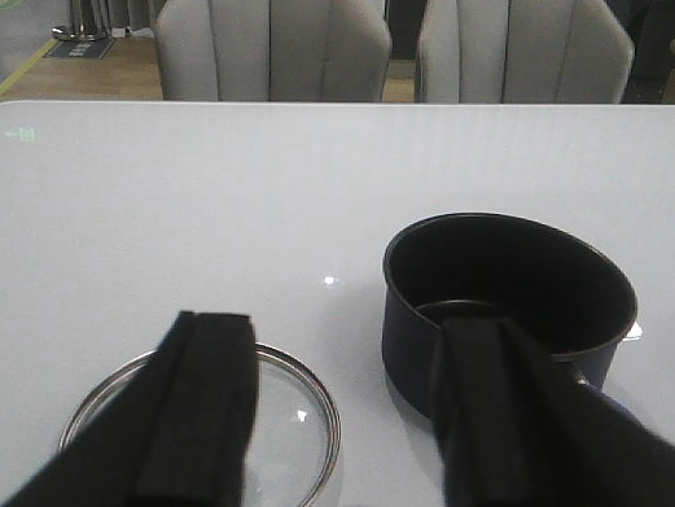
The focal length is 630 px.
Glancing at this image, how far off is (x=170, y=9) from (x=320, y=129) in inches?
21.88

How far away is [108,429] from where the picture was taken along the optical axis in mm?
83

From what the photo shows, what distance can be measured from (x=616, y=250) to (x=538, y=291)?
17.9 cm

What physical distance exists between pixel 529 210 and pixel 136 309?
42.5cm

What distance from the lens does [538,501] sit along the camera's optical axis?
8.1 cm

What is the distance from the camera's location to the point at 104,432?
0.083 meters

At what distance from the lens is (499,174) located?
0.777 metres

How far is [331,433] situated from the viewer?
425 mm

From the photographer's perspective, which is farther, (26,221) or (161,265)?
(26,221)

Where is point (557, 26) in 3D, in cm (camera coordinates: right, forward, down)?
(48.5, 136.8, -49.9)

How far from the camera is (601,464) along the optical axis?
7.4 centimetres

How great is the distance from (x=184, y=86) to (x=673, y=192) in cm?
92.0

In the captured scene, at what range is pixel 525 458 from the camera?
8.6cm

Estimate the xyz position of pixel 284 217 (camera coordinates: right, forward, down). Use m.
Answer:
(-0.056, 0.663, -0.038)

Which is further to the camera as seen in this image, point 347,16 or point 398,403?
point 347,16

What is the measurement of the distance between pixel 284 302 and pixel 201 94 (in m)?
0.891

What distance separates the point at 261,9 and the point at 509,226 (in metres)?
1.019

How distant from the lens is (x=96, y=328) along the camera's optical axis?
506mm

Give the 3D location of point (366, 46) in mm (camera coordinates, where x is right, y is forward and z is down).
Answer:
(59, 1296, -431)

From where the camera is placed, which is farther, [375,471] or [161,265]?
[161,265]

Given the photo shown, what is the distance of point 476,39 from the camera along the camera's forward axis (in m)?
1.366

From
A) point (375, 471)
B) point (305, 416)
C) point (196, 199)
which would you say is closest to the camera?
point (375, 471)

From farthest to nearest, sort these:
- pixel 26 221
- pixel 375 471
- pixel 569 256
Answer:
pixel 26 221, pixel 569 256, pixel 375 471
